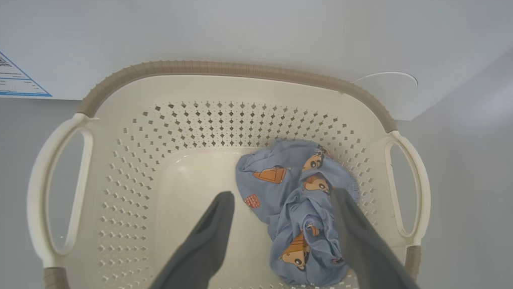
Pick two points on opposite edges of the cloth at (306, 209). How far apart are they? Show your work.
True size ≈ 16.9 cm
Edges: (278, 140), (337, 282)
Size in pixels = sqrt((337 - 278)^2 + (282 - 140)^2) = 154 px
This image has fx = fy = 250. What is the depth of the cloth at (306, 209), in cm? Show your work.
Distance from the camera = focal length * true size / size in pixels = 250 * 16.9 / 154 = 27.4 cm
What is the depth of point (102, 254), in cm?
20.1
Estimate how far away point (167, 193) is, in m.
0.299
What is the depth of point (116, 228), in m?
0.222
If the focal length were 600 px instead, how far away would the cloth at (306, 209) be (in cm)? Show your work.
Distance from the camera = focal length * true size / size in pixels = 600 * 16.9 / 154 = 65.8 cm
